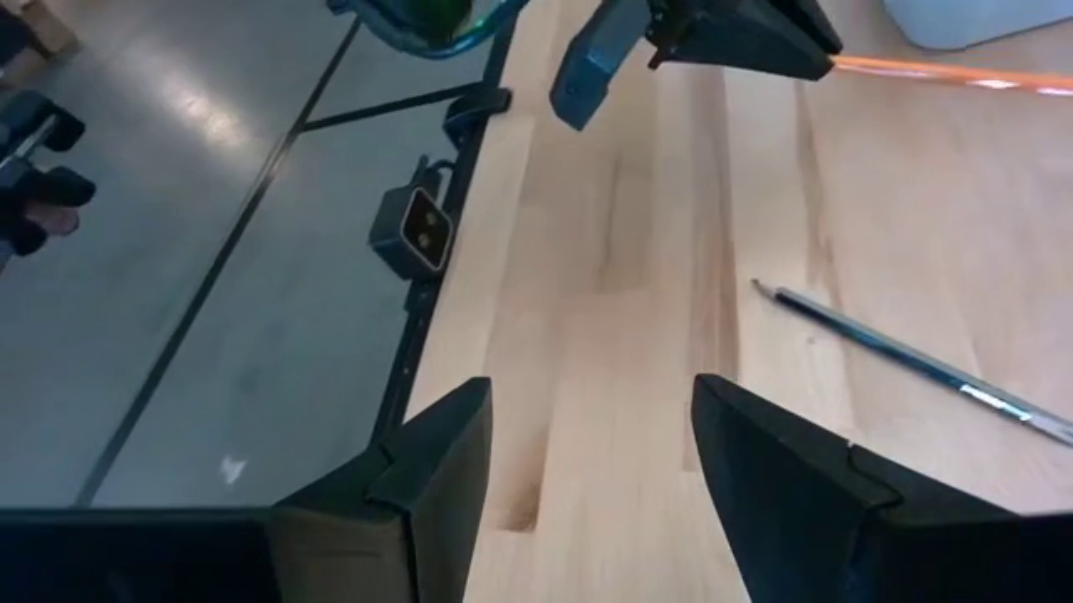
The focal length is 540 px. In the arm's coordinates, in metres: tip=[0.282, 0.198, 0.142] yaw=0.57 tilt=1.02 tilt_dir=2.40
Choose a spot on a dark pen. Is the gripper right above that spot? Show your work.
Dark pen: at (974, 387)
Going straight down, the gripper lands at: (703, 544)
Offset right in the image ≈ 0.116 m
Offset up in the image ≈ 0.051 m
Image right, in the arm's axes = (cos(yaw), sin(yaw)) = (cos(0.57), sin(0.57)) = (0.842, 0.540)
Image up, in the arm's axes = (-sin(yaw), cos(yaw)) = (-0.540, 0.842)
Move = offset right · image right + offset up · image up = 0.116 · (0.842, 0.540) + 0.051 · (-0.540, 0.842) = (0.070, 0.106) m
Goal = tip + move = (0.282, 0.198) + (0.070, 0.106) = (0.352, 0.304) m
Length of the move = √(0.070² + 0.106²) = 0.127 m
Lined up (within 0.02 m)? 0.127 ≥ 0.02, so no
